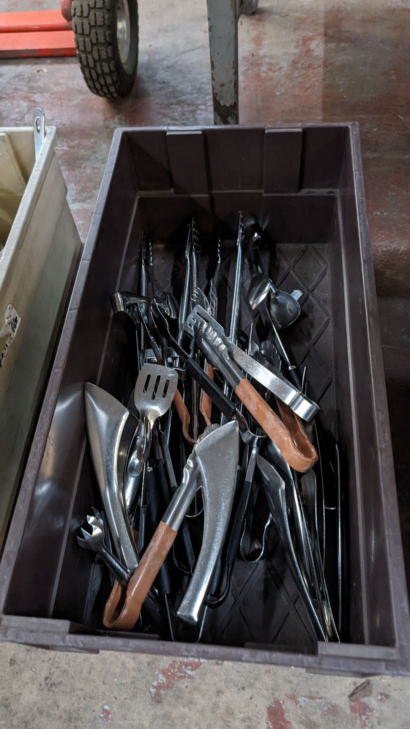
The tongs with wooden handle seen at (258,406) — how long is it?
A: 101.5 centimeters
B: 22.0 centimeters
C: 36.6 centimeters
D: 61.0 centimeters
B
please estimate depth for the tongs with wooden handle seen at (258,406)
A: 276.4 centimeters
B: 154.3 centimeters
C: 86.2 centimeters
C
